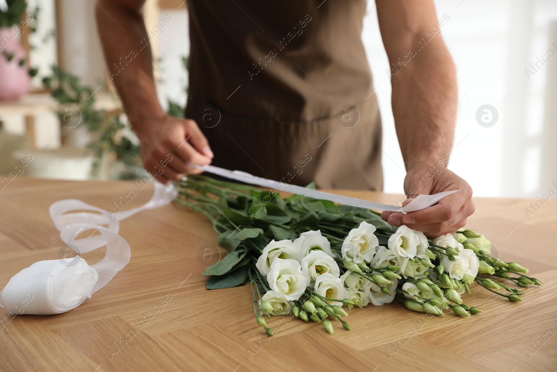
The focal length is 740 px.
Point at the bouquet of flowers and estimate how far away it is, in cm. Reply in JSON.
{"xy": [338, 256], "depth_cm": 100.2}
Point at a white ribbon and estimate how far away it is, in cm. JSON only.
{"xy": [322, 195], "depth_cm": 115.3}
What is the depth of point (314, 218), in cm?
109.0
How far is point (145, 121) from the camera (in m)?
1.611
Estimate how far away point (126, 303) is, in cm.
98.2
